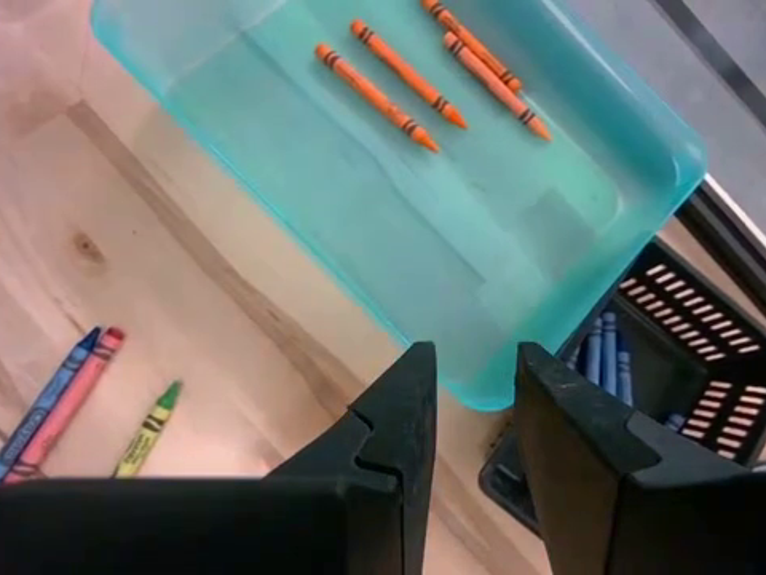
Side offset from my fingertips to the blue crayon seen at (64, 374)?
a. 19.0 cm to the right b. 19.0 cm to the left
b. 19.0 cm to the left
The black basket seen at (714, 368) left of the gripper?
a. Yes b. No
b. No
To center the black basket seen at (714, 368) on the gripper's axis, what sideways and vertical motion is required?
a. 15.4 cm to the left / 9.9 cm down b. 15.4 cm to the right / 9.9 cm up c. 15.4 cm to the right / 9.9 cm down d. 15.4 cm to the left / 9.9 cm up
c. 15.4 cm to the right / 9.9 cm down
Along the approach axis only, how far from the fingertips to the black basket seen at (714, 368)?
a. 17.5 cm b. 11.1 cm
a. 17.5 cm
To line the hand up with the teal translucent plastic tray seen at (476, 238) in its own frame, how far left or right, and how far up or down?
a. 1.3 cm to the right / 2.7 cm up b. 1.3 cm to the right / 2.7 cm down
b. 1.3 cm to the right / 2.7 cm down
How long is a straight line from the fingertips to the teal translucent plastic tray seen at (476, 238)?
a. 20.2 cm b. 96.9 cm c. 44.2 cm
a. 20.2 cm
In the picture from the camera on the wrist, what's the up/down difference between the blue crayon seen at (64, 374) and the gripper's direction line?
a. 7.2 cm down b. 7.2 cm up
a. 7.2 cm down
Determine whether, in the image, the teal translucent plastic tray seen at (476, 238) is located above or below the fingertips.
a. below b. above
b. above
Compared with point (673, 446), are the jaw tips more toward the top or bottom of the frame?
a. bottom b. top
b. top
